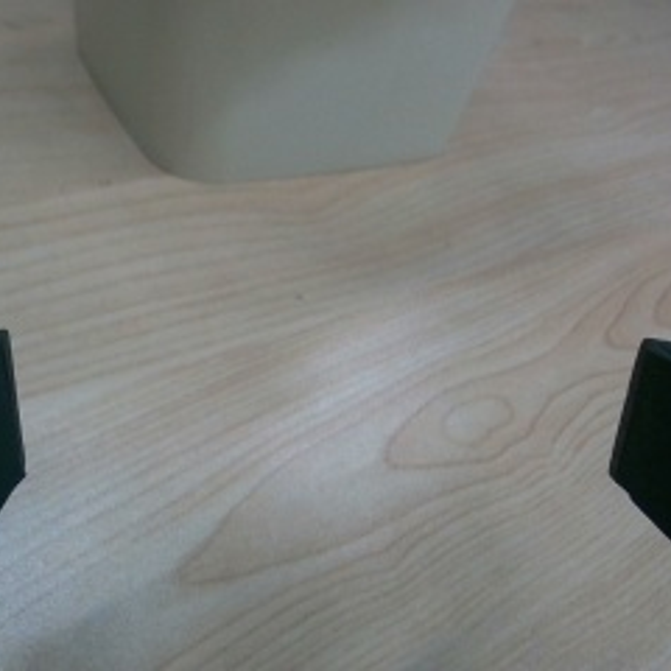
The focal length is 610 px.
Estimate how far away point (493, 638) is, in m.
0.122
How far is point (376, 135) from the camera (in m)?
0.235
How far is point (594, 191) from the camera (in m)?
0.262
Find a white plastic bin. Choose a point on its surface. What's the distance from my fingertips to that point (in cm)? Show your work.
Where the fingertips would meet: at (311, 376), depth ≈ 11.4 cm
White plastic bin: at (261, 90), depth ≈ 19.9 cm
Forward = object depth − fingertip depth = 19.9 − 11.4 = 8.5 cm
Right of the fingertips ≈ -0.9 cm
Down from the fingertips ≈ -8.8 cm
Distance = √(forward² + right² + down²) = √(8.5² + (-0.9)² + (-8.8)²) = 12.3 cm
